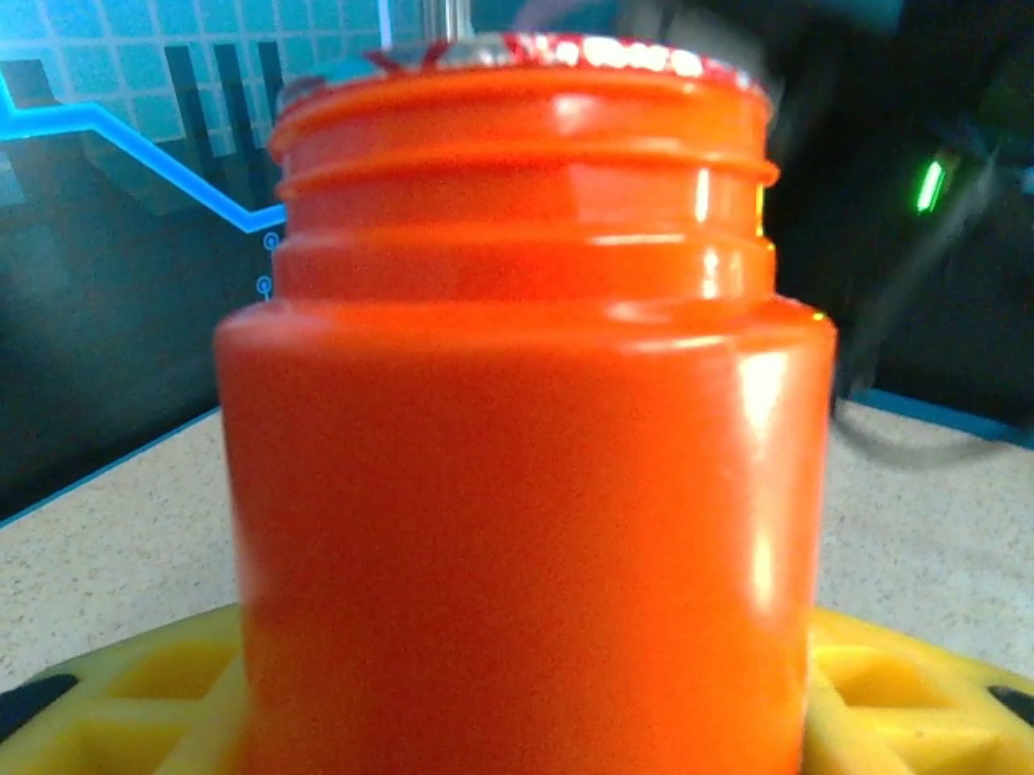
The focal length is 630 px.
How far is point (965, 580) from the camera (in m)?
0.409
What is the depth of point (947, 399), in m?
0.598
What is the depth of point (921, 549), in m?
0.433
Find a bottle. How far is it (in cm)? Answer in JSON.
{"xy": [517, 420], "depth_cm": 4.4}
